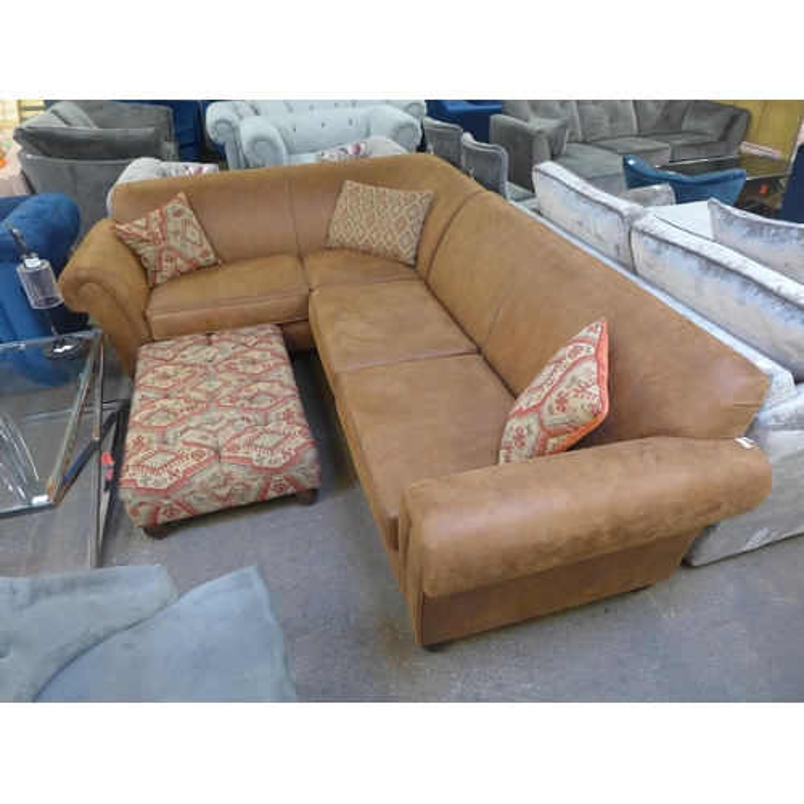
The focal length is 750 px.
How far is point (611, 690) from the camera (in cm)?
214.2
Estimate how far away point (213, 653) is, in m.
1.780
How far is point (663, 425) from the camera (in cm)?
203.7
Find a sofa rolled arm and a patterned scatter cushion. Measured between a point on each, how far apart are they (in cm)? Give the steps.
Sofa rolled arm: at (570, 507), depth ≈ 183.3 cm
Patterned scatter cushion: at (561, 399), depth ≈ 199.7 cm
Offset in the image plane ≈ 26.4 cm
Depth offset = 199.7 - 183.3 = 16.4 cm
Total distance = √(offset in the image plane² + depth offset²) = √(26.4² + 16.4²) = 31.1 cm
